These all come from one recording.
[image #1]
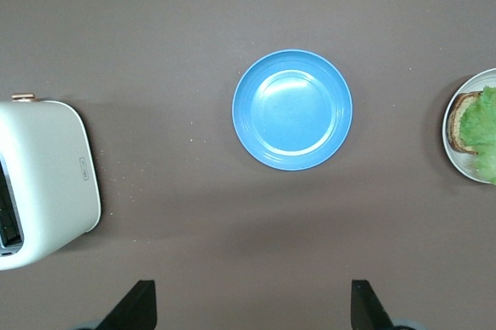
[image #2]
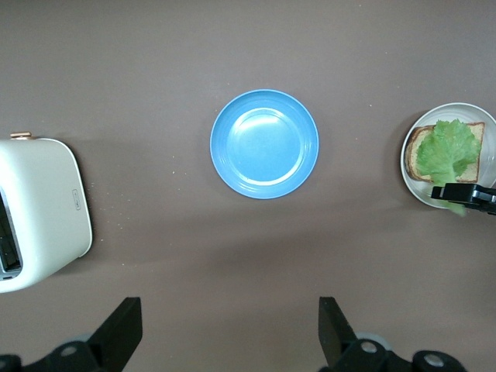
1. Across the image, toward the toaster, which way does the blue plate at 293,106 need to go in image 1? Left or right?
left
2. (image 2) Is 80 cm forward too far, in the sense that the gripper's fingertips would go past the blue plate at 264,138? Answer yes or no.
yes
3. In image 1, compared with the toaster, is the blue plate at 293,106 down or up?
up
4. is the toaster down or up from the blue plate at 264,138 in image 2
down
